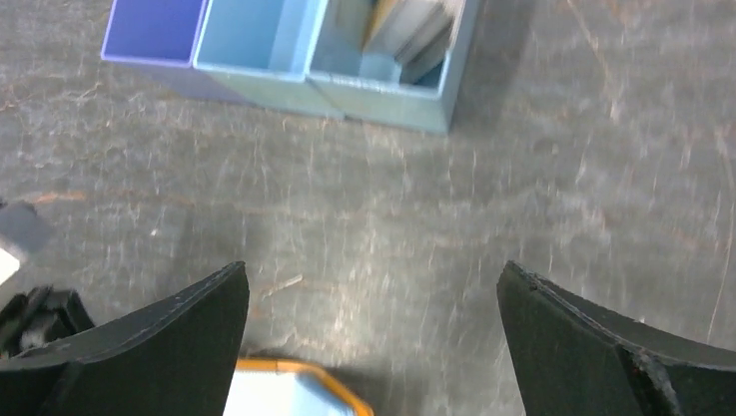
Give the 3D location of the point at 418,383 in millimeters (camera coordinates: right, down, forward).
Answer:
(32, 110, 265)

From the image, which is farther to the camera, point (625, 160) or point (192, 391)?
point (625, 160)

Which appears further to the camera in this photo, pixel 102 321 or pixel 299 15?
pixel 102 321

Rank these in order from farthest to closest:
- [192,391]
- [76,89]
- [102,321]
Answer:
[76,89] → [102,321] → [192,391]

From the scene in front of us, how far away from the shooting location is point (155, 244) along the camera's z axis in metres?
0.336

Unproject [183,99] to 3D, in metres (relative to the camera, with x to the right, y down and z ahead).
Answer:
(-0.146, -0.086, 0.347)

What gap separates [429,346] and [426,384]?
23 mm

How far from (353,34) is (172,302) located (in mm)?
213

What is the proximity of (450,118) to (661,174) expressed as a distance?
12.6 cm

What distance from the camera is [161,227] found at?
0.336m

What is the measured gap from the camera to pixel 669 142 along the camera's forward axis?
242mm

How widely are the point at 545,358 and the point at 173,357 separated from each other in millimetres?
88

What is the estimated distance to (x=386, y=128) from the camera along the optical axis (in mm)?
293

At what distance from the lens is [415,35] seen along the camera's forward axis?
9.60 inches

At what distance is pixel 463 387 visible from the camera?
257 mm

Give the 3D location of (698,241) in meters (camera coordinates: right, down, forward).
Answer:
(0.182, 0.019, 0.231)

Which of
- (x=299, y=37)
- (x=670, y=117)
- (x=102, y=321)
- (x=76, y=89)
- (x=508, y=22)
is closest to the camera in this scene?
(x=670, y=117)

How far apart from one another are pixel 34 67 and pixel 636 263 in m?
0.509

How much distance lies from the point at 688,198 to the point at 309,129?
238 millimetres

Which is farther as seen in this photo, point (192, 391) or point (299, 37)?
point (299, 37)

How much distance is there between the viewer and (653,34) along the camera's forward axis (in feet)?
0.829

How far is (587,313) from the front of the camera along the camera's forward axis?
0.308ft

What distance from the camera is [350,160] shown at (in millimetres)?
297
